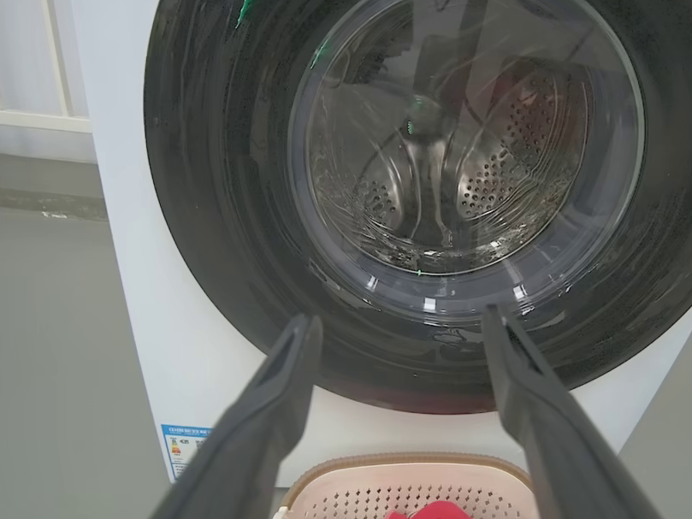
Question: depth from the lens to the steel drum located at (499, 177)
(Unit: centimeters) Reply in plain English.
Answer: The steel drum located at (499, 177) sits about 36.5 centimeters away.

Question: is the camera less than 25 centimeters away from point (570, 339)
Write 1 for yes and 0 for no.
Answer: 0

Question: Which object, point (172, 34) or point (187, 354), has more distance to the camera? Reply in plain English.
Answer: Point (187, 354).

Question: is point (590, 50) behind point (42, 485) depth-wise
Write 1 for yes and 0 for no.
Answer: 0

